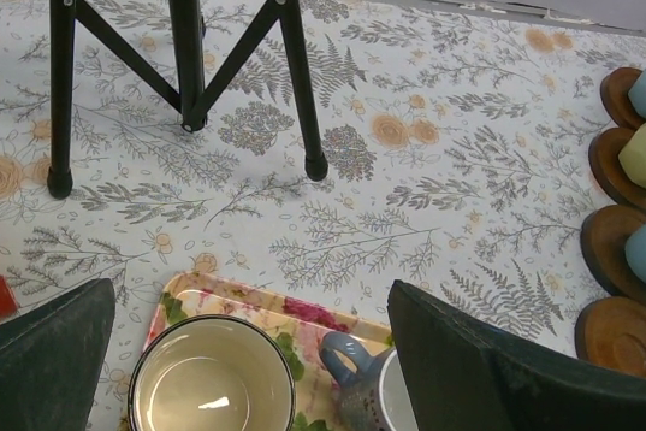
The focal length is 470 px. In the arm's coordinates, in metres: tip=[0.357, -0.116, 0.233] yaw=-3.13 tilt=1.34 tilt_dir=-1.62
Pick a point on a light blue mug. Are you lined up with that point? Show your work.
Light blue mug: at (374, 406)
Going straight down, the gripper lands at: (178, 386)
Offset right in the picture ≈ 0.105 m
Offset up in the picture ≈ -0.018 m
Picture right, in the arm's axes = (cos(yaw), sin(yaw)) = (cos(-3.13), sin(-3.13)) = (-1.000, -0.012)
Picture up, in the arm's axes = (-sin(yaw), cos(yaw)) = (0.012, -1.000)
Move = offset right × picture right + offset up × picture up = 0.105 × (-1.000, -0.012) + (-0.018) × (0.012, -1.000) = (-0.105, 0.017) m
New position = tip + move = (0.357, -0.116) + (-0.105, 0.017) = (0.252, -0.099) m
Length of the move = √((-0.105)² + 0.017²) = 0.106 m
Lined up (within 0.02 m)? 0.106 ≥ 0.02, so no
